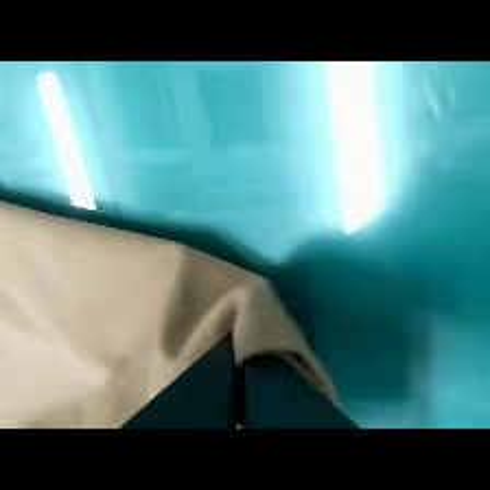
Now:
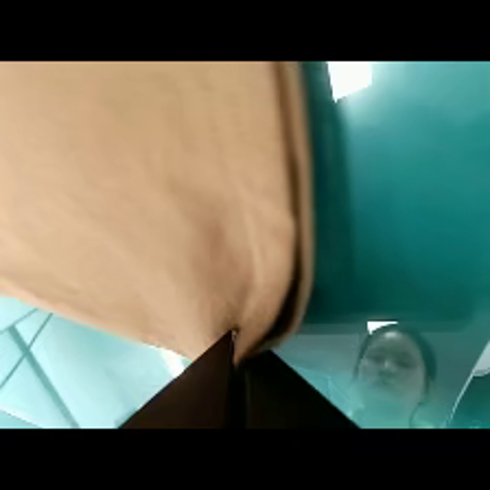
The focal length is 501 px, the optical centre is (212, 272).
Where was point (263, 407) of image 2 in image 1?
on the gripper
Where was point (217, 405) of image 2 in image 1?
on the gripper
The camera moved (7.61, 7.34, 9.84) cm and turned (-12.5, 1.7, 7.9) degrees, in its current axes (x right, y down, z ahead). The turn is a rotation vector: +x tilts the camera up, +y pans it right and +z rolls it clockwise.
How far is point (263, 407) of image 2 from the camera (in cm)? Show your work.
Same point in image 1: it moves with the camera, so can't triangulate
Depth ~ 11.8 cm
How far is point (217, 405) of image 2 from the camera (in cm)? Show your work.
Same point in image 1: it moves with the camera, so can't triangulate
Depth ~ 11.2 cm
